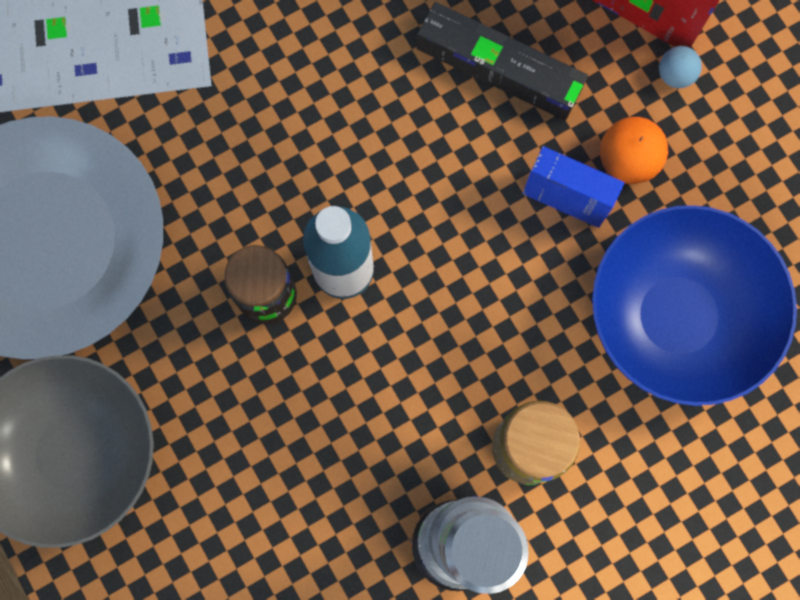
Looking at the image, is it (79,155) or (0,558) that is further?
(0,558)

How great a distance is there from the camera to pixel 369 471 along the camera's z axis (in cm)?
113.5

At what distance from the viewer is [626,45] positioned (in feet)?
4.003

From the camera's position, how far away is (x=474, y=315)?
1165 millimetres

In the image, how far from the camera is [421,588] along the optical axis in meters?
1.113

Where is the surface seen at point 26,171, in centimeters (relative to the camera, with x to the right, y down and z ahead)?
(-38.6, -13.3, 118.9)

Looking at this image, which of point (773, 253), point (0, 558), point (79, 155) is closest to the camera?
point (773, 253)

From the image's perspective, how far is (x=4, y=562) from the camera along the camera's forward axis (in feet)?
5.912

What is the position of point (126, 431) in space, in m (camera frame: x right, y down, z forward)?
(-0.269, 0.129, 1.132)

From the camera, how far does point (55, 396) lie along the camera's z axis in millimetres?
1138

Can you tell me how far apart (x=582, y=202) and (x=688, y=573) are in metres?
0.375

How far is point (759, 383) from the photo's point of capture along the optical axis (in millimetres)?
1085

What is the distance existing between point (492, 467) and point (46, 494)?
0.438 m

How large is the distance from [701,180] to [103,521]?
0.689m

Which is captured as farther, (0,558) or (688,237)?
(0,558)

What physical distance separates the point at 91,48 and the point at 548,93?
484 mm

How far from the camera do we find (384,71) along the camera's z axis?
121.5cm
